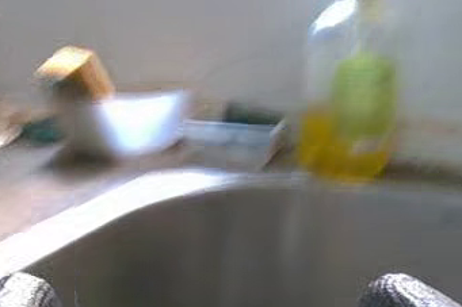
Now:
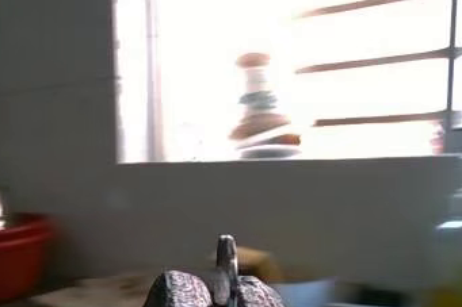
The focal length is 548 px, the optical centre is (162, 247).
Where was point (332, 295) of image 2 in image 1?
[188, 116]
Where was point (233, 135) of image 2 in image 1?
out of view
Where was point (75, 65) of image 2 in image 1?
out of view
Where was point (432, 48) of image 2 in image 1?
out of view
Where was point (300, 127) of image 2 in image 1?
out of view
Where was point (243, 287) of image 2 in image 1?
on the gripper
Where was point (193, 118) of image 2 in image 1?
out of view
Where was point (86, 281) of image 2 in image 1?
out of view
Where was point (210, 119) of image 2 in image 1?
out of view
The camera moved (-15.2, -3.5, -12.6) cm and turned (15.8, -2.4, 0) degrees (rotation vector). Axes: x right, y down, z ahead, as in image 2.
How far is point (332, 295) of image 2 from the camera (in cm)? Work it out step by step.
Match in image 1: (188, 116)
Lens distortion: small
With the camera's turn undone = (188, 116) rotated by (-15.8, 2.4, 0) degrees = (210, 269)
Parallax in x = 210 - 332 = -122 px
Pixels from centre = 210 - 162 = 48 px
Depth = (focal length * move right - pixels from centre * move ahead) / parallax = (548 * (-15.2) - 48 * (-12.6)) / (-122) = (-8329.6 - (-604.8)) / (-122) = -7724.8 / (-122) = 63.3 cm
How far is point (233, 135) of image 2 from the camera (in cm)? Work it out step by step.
Match in image 1: out of view, so can't triangulate
Depth: about 99.4 cm
